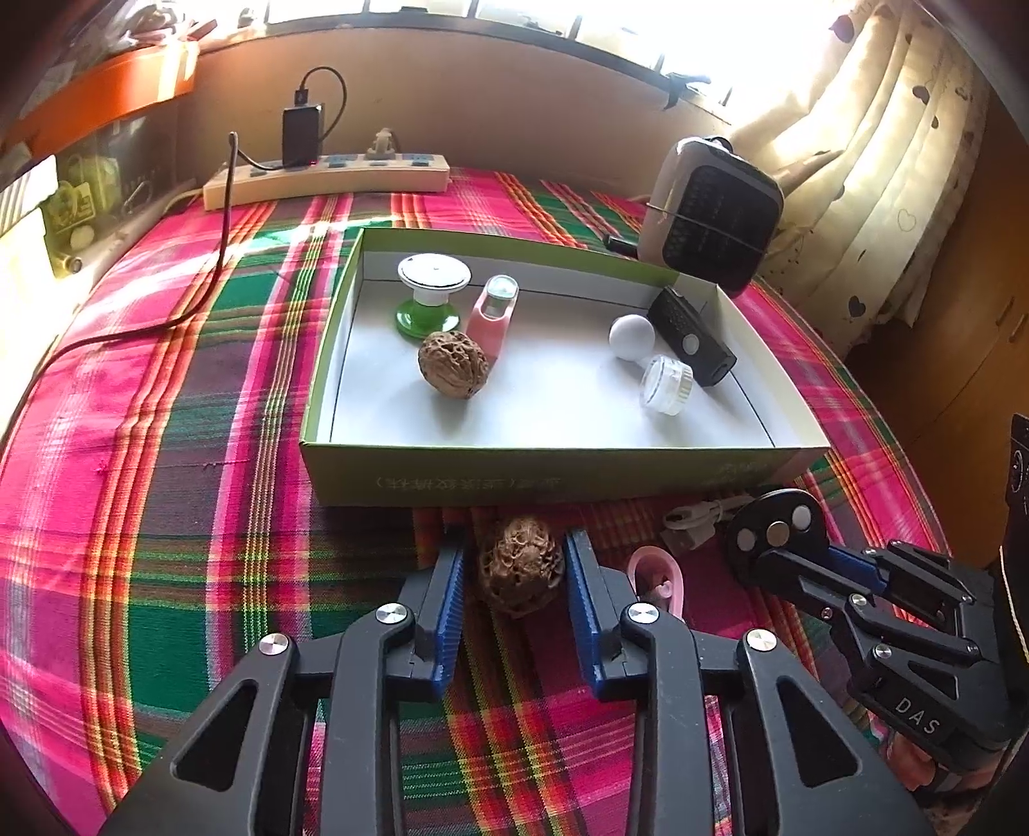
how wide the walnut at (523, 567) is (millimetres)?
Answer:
25
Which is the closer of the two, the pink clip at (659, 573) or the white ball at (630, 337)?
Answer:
pink clip
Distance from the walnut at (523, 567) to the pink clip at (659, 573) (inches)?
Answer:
2.1
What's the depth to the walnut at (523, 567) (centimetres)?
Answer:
10.5
